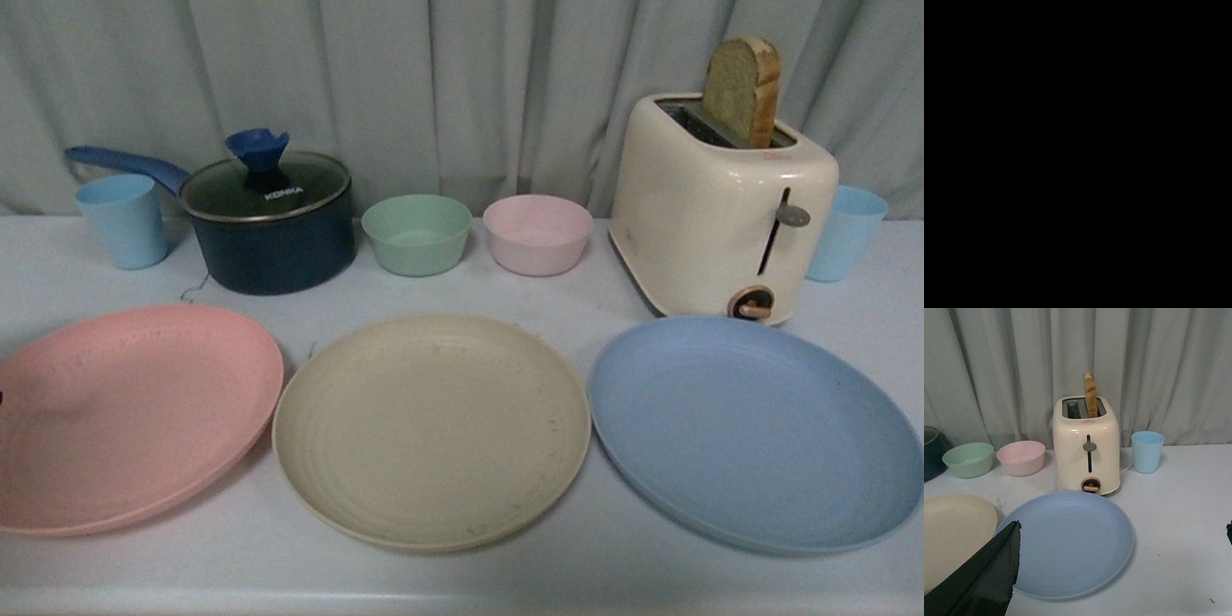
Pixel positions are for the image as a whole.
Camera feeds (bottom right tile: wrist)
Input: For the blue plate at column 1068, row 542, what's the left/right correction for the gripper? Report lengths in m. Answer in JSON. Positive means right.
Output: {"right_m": -0.051}
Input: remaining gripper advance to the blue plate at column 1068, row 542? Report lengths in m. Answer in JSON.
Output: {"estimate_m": 0.233}
